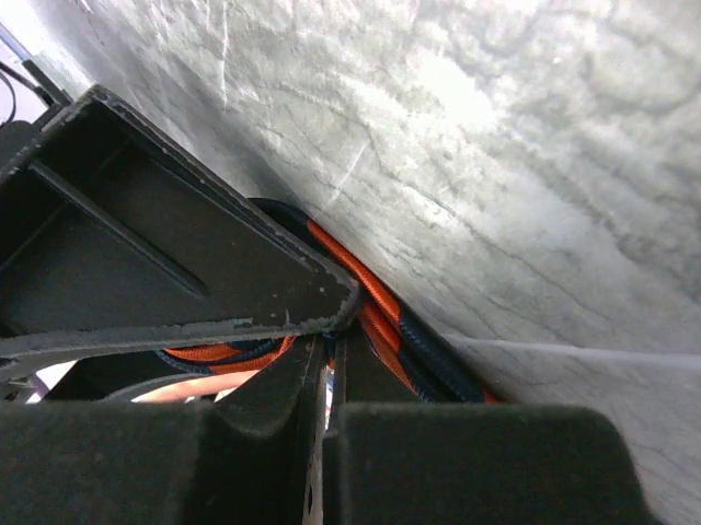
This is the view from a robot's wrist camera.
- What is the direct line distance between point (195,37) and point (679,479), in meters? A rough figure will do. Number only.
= 0.12
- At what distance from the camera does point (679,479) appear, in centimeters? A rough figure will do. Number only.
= 7
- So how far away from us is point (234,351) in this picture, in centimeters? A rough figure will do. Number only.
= 14
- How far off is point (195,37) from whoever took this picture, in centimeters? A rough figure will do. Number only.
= 10
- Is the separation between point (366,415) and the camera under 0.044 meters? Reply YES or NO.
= YES
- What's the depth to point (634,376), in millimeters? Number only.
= 61
